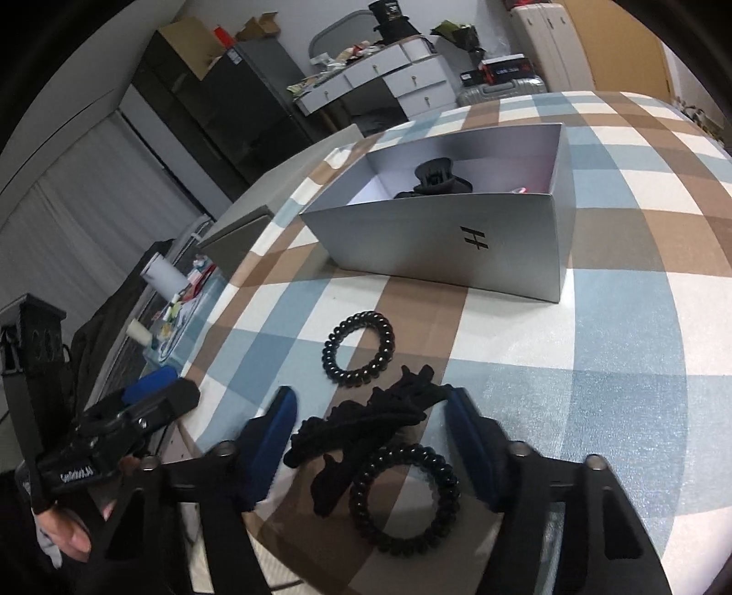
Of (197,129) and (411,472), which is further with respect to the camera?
(197,129)

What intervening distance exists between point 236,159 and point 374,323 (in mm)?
2610

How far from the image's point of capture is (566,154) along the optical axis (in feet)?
0.36

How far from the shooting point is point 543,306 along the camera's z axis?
12.9 cm

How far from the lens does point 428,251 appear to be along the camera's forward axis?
15.8 centimetres

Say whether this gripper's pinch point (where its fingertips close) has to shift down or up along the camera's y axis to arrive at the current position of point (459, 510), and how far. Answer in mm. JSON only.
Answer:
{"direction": "down", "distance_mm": 41}

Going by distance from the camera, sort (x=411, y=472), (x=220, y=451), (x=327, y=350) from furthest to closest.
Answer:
(x=327, y=350) → (x=411, y=472) → (x=220, y=451)

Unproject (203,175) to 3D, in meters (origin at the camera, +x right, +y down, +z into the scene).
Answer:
(-1.748, -1.458, 2.241)

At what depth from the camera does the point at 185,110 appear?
156.6cm

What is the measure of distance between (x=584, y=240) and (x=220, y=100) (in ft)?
8.16

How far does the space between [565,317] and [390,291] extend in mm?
116

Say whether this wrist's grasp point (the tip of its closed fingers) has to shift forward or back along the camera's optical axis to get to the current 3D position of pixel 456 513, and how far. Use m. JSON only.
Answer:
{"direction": "back", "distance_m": 0.038}

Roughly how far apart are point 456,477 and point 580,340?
8.5cm

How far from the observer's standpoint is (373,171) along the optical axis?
24.6 cm

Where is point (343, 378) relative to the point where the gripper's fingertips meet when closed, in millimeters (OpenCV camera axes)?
(-19, -1, 33)

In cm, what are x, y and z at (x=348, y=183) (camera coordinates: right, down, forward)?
(-2.2, -12.0, 23.1)

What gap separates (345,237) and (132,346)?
1460 millimetres

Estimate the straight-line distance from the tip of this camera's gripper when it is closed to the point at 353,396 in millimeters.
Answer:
32

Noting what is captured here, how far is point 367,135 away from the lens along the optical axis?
5.570ft

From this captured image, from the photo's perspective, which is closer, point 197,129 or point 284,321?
point 284,321

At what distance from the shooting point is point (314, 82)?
1.31 metres

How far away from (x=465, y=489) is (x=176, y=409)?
0.467 ft

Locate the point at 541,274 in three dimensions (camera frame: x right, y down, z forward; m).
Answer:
(0.081, -0.021, 0.118)

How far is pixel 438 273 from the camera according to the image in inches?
6.68

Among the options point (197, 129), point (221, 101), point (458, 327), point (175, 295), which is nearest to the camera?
point (458, 327)

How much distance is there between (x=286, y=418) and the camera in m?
0.10

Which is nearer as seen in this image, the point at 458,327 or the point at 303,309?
the point at 458,327
